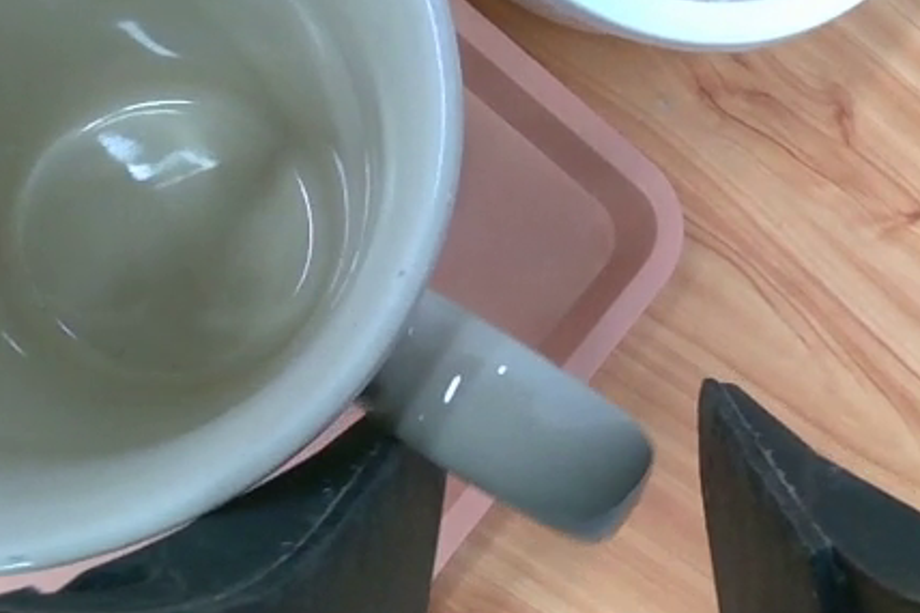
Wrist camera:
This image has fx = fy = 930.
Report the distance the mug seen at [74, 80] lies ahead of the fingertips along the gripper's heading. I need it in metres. 0.047 m ahead.
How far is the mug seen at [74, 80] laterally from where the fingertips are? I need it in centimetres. It comes to 8.1 cm to the left.
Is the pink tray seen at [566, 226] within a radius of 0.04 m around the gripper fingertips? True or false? False.
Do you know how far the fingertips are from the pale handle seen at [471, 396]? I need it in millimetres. 40 mm away.
